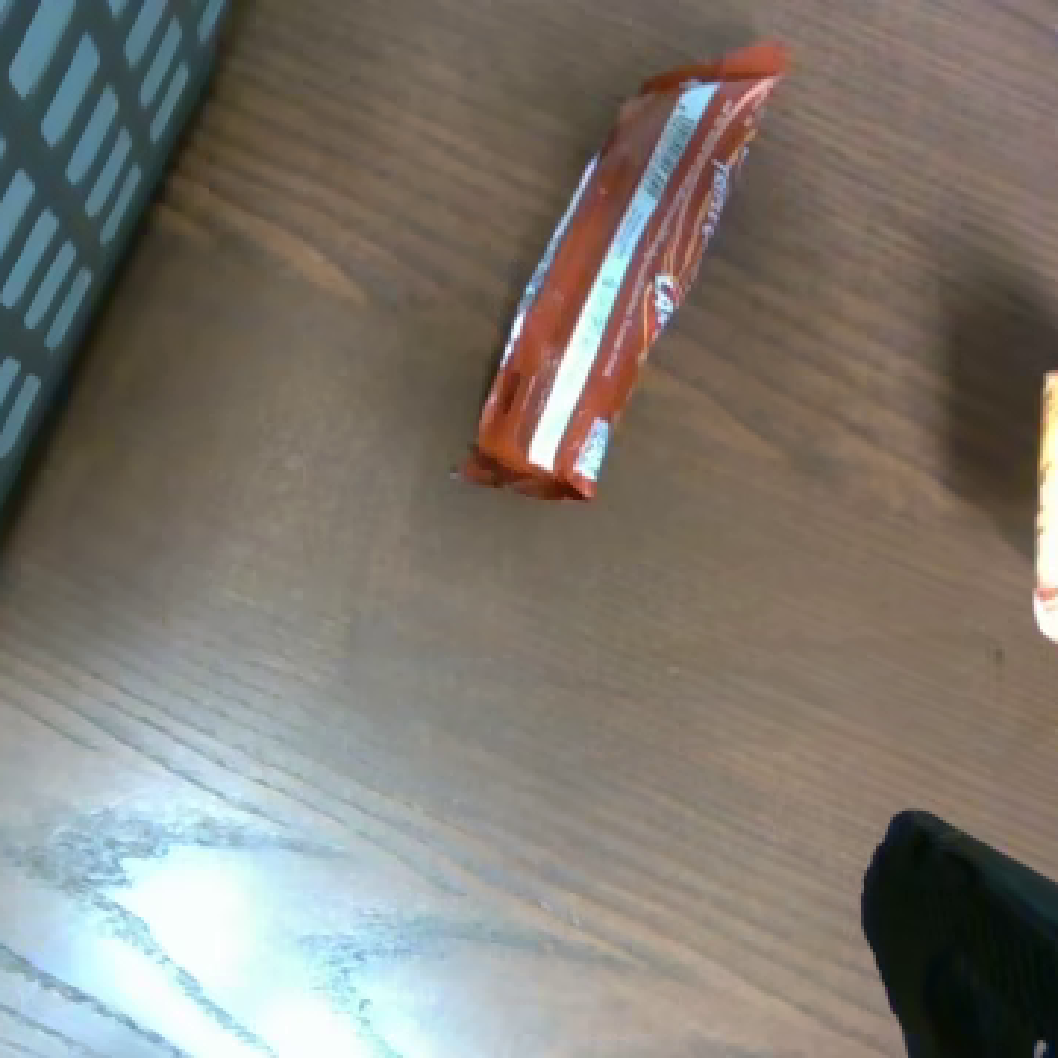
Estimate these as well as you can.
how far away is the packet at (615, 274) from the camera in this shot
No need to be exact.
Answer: 0.31 m.
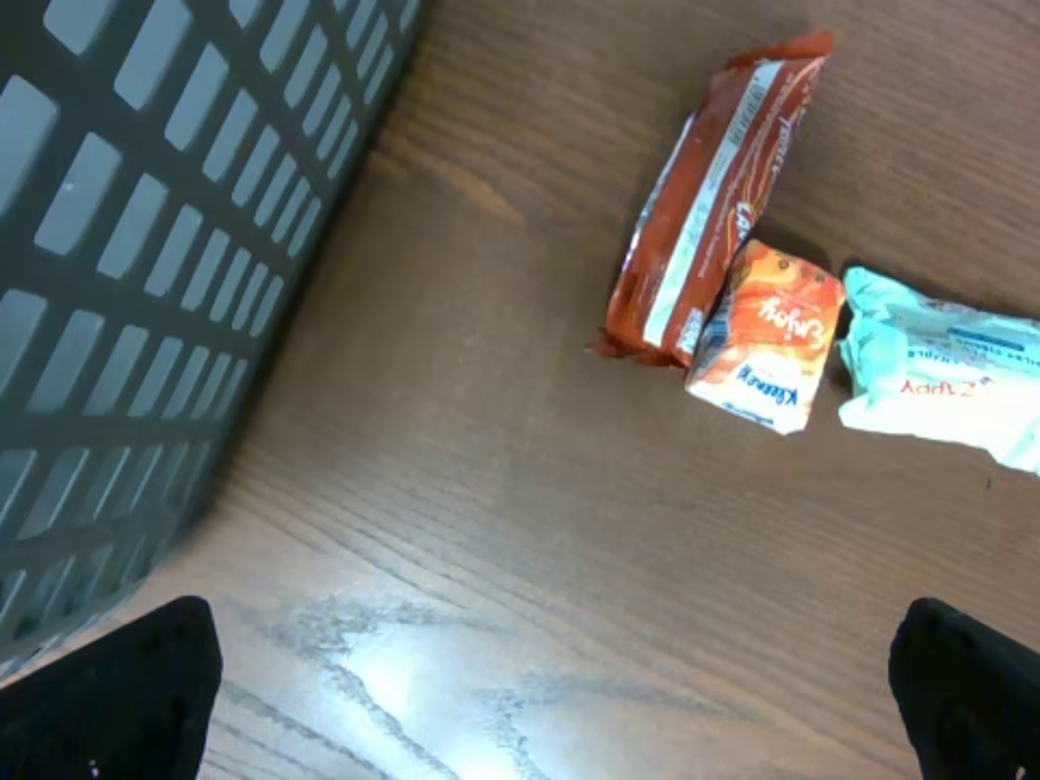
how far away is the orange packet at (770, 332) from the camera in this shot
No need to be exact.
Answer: 0.31 m.
